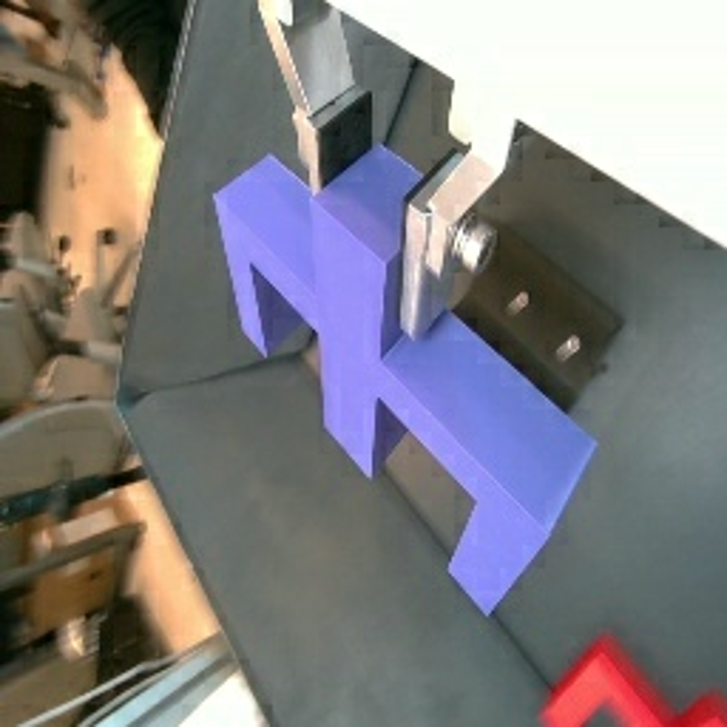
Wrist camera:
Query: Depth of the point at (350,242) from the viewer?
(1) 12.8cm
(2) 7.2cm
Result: 1
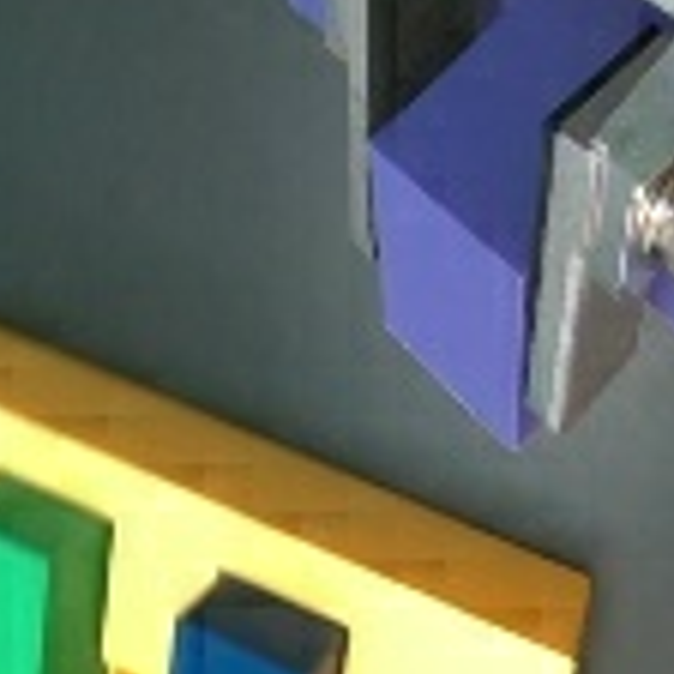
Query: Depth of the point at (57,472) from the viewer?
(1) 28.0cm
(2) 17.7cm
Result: 1
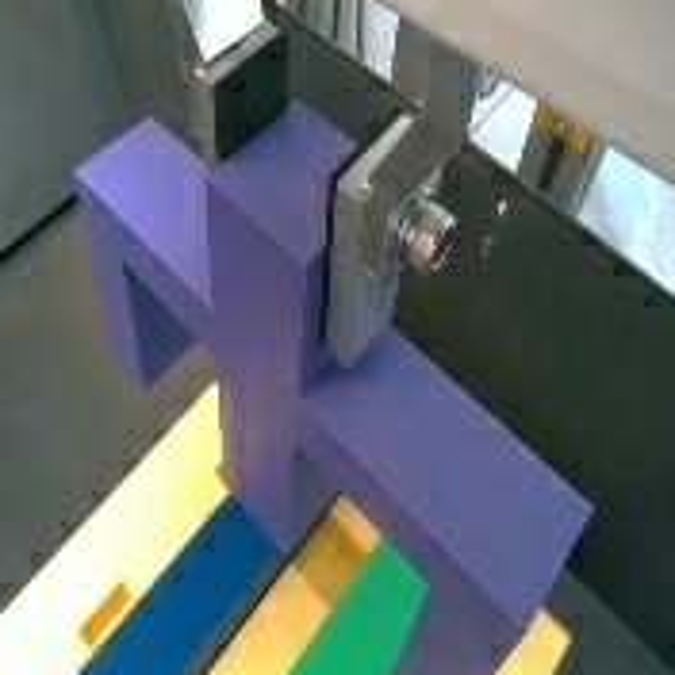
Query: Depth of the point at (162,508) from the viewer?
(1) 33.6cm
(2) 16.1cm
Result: 1
